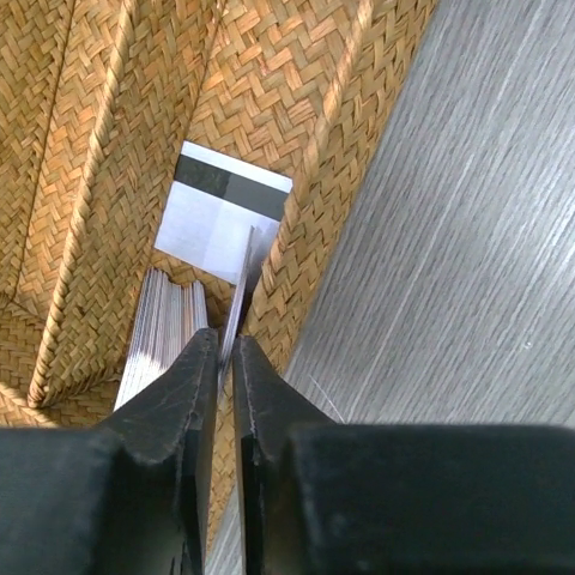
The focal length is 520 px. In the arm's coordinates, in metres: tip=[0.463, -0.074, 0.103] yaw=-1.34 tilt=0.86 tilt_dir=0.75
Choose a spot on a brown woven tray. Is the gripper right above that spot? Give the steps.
Brown woven tray: at (24, 104)
Going straight down, the gripper lands at: (286, 319)
Gap right in the image ≈ -0.150 m
Gap up in the image ≈ 0.089 m
Image right, in the arm's axes = (cos(yaw), sin(yaw)) = (cos(-1.34), sin(-1.34)) = (0.229, -0.973)
Image up, in the arm's axes = (-sin(yaw), cos(yaw)) = (0.973, 0.229)
Move = gap right * image right + gap up * image up = -0.150 * (0.229, -0.973) + 0.089 * (0.973, 0.229) = (0.052, 0.166) m
New position = tip + move = (0.463, -0.074) + (0.052, 0.166) = (0.515, 0.092) m
Distance to move = sqrt(0.052^2 + 0.166^2) = 0.174 m
Lined up (within 0.02 m)? 0.174 >= 0.02, so no
